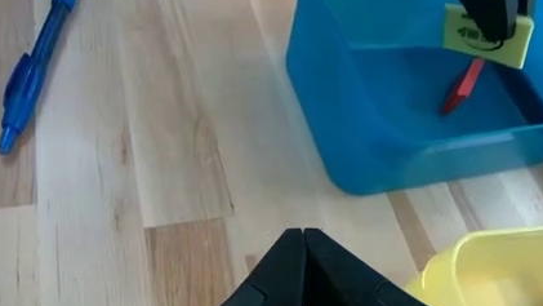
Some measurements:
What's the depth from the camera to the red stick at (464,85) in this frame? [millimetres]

Around 275 millimeters.

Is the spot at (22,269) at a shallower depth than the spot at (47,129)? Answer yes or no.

Yes.

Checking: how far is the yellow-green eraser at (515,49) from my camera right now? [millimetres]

Around 161 millimeters.

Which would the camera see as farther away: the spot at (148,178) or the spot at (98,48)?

The spot at (98,48).

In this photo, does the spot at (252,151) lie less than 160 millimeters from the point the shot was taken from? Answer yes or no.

No.

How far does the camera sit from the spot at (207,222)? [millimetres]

Around 201 millimeters.

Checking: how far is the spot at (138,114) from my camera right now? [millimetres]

Around 223 millimeters.

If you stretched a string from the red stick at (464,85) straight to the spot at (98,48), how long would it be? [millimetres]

Around 227 millimeters.

